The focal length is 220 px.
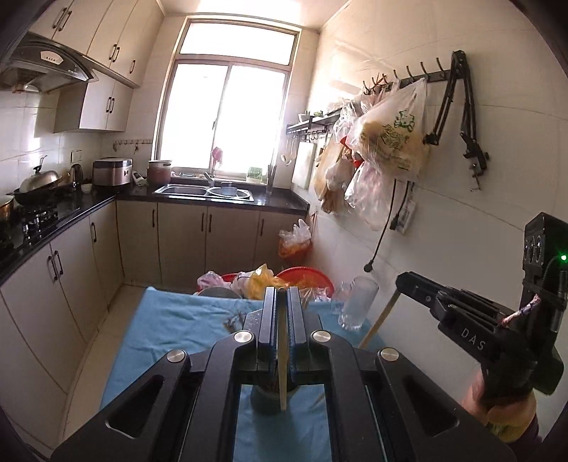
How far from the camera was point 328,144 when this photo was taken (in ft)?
3.791

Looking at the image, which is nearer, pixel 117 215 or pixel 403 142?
pixel 403 142

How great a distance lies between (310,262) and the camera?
1.467 m

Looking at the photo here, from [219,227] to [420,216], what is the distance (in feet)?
4.124

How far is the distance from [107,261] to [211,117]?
1.511m

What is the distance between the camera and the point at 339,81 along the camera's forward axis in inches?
44.90

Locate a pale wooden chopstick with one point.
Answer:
[282,370]

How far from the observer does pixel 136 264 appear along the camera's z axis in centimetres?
145.6

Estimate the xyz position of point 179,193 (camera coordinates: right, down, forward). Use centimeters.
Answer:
(-76.6, -32.1, 147.0)

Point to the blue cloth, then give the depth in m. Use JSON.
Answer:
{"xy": [170, 320], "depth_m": 0.493}

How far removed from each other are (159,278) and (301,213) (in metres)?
1.243

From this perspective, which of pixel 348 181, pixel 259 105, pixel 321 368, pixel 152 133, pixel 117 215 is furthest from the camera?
pixel 259 105

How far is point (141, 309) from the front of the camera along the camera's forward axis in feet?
1.599

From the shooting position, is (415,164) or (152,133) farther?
(152,133)

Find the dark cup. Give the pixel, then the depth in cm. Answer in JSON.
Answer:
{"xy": [267, 400], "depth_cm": 29.4}

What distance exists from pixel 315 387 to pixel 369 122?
0.713 meters

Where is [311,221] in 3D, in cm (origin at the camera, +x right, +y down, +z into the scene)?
(19.9, -10.8, 149.3)

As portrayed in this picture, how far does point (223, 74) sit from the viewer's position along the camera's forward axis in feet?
5.205

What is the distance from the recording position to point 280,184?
1.959 m

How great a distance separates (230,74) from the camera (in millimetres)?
1604
